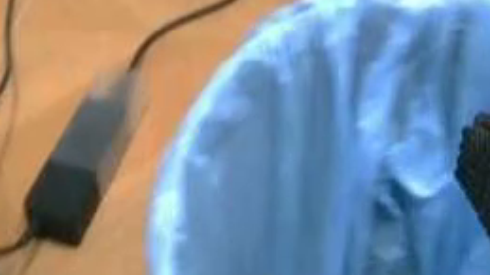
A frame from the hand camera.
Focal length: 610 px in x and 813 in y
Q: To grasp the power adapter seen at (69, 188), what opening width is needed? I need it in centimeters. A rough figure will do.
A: approx. 6 cm
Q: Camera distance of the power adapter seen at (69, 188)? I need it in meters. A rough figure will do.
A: approx. 0.56 m
